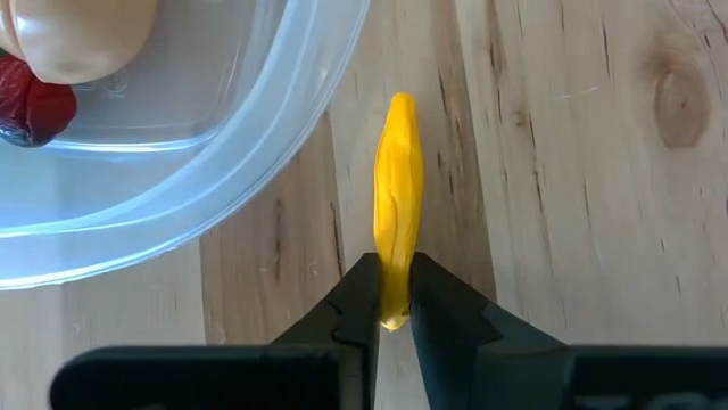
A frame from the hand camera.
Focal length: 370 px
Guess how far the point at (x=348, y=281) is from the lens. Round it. Around 0.08 m
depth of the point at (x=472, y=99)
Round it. Around 0.11 m
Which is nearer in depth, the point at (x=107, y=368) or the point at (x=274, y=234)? The point at (x=107, y=368)
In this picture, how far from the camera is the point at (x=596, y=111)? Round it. Around 0.11 m
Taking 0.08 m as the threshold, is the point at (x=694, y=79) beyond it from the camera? Yep
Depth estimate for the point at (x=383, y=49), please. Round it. Around 0.11 m
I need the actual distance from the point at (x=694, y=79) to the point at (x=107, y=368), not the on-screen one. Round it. Around 0.15 m
